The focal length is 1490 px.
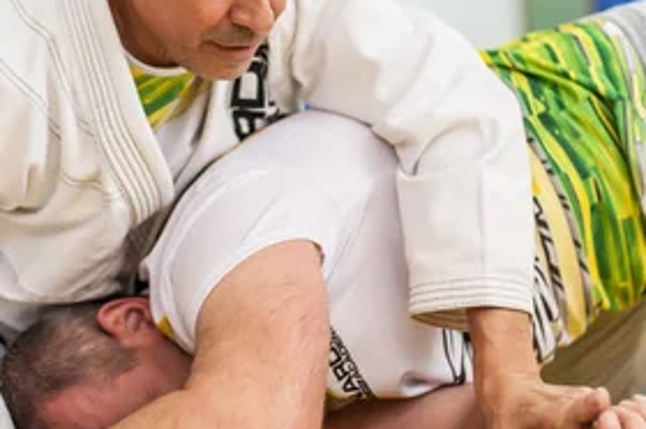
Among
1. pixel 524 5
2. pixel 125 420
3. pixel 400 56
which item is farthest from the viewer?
pixel 524 5

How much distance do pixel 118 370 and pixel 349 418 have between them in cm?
32

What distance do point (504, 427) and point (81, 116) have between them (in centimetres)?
63

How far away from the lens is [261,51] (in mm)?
2015

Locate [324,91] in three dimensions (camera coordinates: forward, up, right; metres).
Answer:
(2.05, 0.17, 0.00)

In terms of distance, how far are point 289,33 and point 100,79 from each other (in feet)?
0.95

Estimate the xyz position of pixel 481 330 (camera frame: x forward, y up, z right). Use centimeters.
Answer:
(177, -14, 19)

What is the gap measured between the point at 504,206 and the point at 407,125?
17cm

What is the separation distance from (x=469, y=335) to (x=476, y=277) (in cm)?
23

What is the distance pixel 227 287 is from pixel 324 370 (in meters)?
0.15

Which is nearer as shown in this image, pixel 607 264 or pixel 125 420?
pixel 125 420

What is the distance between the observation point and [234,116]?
2087mm

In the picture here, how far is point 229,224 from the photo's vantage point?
1.79m

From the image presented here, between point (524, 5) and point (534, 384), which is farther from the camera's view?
point (524, 5)

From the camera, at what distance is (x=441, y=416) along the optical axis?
6.17 ft

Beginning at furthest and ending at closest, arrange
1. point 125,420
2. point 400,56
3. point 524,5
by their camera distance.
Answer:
point 524,5, point 400,56, point 125,420

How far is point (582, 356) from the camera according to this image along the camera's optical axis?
242 cm

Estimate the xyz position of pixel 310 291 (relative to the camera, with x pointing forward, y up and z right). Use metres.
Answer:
(1.73, -0.09, -0.01)

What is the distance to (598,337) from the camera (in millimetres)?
2409

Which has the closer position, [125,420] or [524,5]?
[125,420]

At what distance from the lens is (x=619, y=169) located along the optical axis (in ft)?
6.71

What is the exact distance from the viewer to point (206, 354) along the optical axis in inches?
65.9

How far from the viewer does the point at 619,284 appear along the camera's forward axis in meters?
2.06
